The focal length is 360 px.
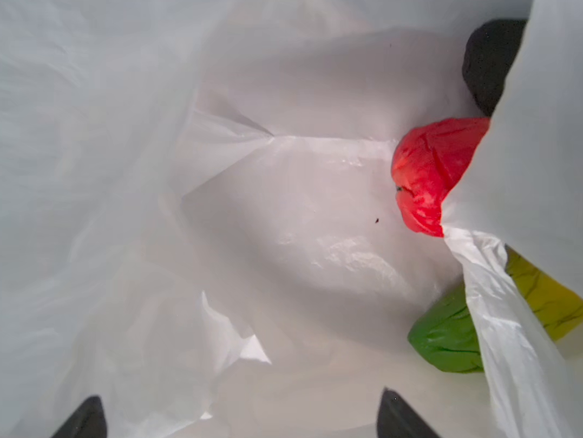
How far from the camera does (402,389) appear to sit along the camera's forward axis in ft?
0.933

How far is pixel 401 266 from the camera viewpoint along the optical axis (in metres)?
0.284

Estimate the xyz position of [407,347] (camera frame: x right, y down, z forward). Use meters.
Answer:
(0.080, 0.086, 0.284)

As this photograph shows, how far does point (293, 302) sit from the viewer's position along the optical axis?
30.6cm

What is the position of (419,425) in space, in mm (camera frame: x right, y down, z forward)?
(27, 42, 87)

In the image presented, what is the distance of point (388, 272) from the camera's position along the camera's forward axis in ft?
0.940

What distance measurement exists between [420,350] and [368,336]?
0.145ft

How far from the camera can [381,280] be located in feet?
0.945

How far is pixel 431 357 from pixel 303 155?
15.8 centimetres

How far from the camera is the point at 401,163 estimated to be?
23.8 cm

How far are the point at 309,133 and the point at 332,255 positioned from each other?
92 mm

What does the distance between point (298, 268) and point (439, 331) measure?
0.346 ft

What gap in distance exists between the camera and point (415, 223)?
0.235m

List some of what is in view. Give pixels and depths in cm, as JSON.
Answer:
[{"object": "red fruit", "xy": [431, 173], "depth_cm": 22.0}]

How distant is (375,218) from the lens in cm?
28.8
